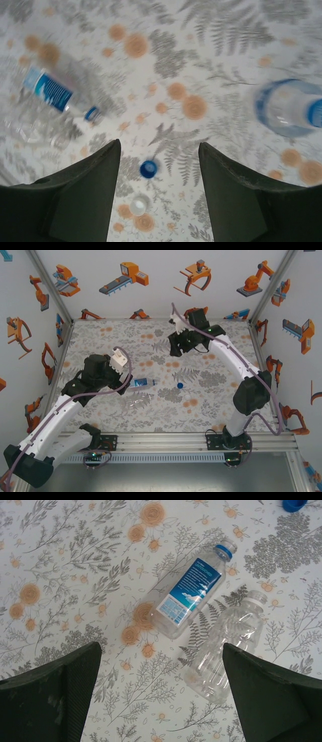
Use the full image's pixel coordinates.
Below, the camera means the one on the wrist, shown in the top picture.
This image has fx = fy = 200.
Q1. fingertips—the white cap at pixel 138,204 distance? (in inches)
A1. 10.3 in

